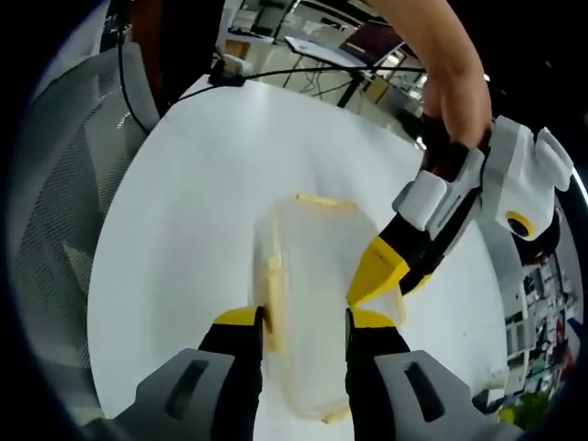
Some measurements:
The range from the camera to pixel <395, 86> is 3.72 metres.
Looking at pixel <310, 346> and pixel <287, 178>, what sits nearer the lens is pixel <310, 346>.
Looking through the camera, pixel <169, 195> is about 0.19 metres away.
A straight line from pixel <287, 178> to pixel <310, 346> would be 0.22 metres long.
